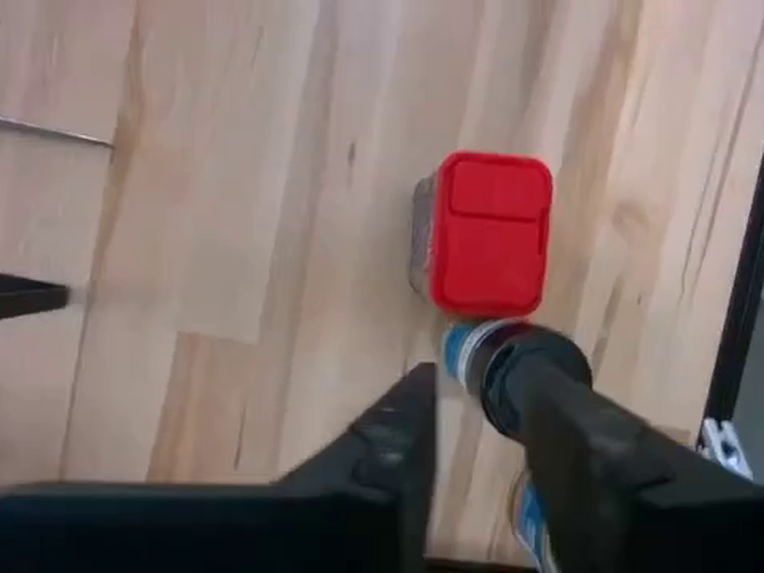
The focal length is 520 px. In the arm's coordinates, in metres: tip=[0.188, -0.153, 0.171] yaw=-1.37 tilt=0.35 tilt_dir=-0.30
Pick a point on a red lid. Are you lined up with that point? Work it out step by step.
Red lid: pixel (494, 188)
Where the gripper would land: (390, 310)
Error right in the picture: about 0.034 m
Error up in the picture: about 0.055 m
Picture right, in the arm's axes = (cos(yaw), sin(yaw)) = (cos(-1.37), sin(-1.37)) = (0.199, -0.980)
Picture up, in the arm's axes = (-sin(yaw), cos(yaw)) = (0.980, 0.199)
Move = error right * picture right + error up * picture up = 0.034 * (0.199, -0.980) + 0.055 * (0.980, 0.199) = (0.061, -0.022) m
Target = tip + move = (0.188, -0.153) + (0.061, -0.022) = (0.249, -0.175) m
Length of the move = sqrt(0.061^2 + (-0.022)^2) = 0.065 m
Lined up (within 0.02 m)? 0.065 >= 0.02, so no
